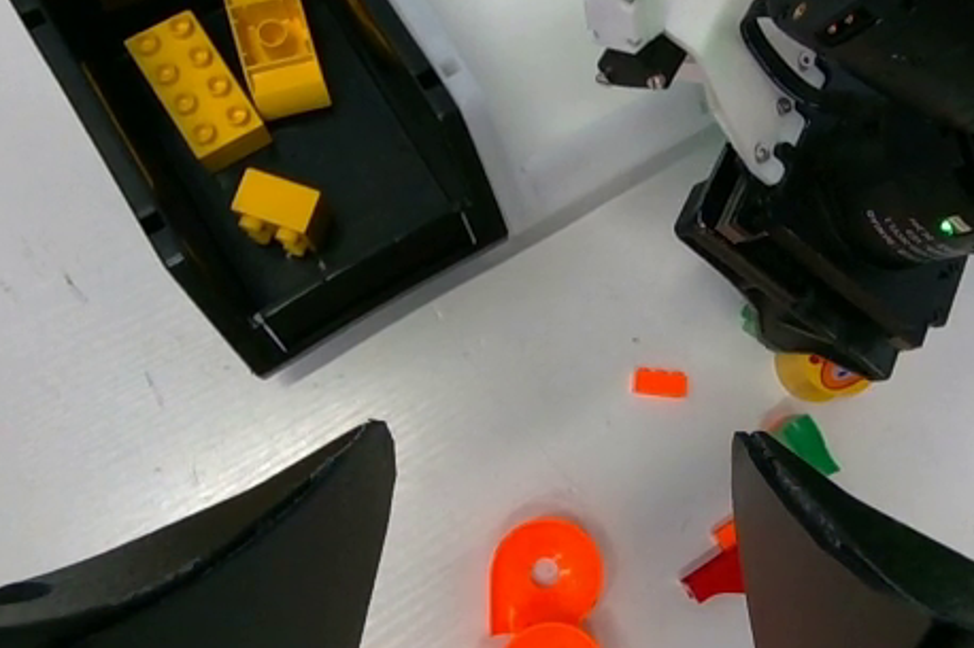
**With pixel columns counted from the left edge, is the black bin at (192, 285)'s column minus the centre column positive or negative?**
negative

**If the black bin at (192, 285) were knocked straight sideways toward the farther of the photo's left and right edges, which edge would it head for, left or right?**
right

